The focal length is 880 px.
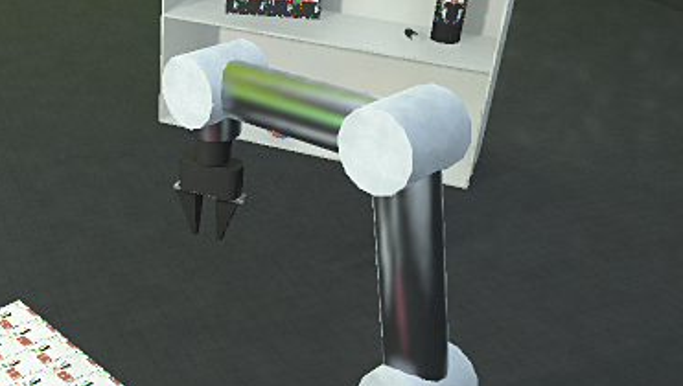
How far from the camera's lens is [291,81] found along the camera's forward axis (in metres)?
1.08

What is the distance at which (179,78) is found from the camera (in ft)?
3.79

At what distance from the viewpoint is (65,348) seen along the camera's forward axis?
126.5cm

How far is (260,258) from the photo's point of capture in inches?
61.07

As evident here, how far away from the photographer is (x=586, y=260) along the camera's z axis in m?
1.69

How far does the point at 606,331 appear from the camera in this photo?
4.917ft

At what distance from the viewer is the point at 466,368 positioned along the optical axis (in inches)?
44.19
